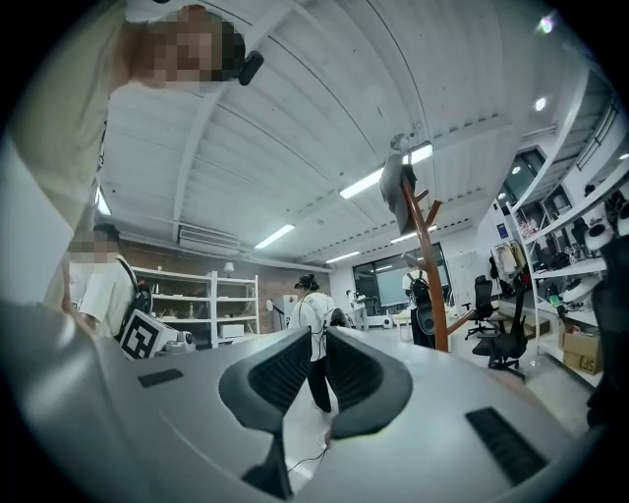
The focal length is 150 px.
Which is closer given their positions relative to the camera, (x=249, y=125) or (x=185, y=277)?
(x=249, y=125)

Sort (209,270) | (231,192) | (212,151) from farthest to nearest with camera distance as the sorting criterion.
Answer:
(209,270) → (231,192) → (212,151)

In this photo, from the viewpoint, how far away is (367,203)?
8.729ft

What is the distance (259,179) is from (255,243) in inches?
89.83

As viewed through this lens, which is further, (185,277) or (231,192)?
(185,277)

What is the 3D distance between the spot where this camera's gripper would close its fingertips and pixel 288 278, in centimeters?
492.1

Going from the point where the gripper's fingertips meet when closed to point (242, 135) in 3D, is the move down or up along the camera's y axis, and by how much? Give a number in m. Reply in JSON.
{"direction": "up", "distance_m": 1.319}

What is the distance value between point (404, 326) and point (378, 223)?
3.001 metres

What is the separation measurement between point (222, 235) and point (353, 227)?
10.028ft

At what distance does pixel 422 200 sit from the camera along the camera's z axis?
2.588 meters

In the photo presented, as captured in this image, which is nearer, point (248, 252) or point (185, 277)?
point (185, 277)

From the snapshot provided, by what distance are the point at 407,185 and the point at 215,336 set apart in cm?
353.2

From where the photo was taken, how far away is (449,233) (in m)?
3.937

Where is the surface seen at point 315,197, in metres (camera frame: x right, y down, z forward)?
(-0.052, -0.944, 2.378)

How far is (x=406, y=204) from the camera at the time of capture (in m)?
0.390

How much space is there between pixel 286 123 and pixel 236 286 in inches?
143.79

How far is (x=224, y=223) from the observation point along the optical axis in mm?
2701

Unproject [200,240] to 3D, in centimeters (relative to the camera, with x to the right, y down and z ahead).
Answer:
(-249.1, -29.8, 260.3)

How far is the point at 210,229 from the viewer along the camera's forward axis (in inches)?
109.83

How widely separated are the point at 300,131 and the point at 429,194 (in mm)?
2587

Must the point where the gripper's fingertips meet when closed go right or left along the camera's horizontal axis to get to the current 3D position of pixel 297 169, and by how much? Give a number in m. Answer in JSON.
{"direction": "left", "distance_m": 0.281}

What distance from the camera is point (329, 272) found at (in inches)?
238.95

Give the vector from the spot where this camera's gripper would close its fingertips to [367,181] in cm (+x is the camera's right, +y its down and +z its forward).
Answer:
(56.5, -90.6, 147.2)

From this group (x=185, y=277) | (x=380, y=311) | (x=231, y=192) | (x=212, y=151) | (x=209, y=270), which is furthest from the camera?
(x=380, y=311)

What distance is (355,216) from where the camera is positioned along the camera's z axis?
3056 millimetres

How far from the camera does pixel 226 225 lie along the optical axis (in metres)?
2.784

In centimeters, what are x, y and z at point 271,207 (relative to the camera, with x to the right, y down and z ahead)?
(-83.9, -82.8, 249.2)
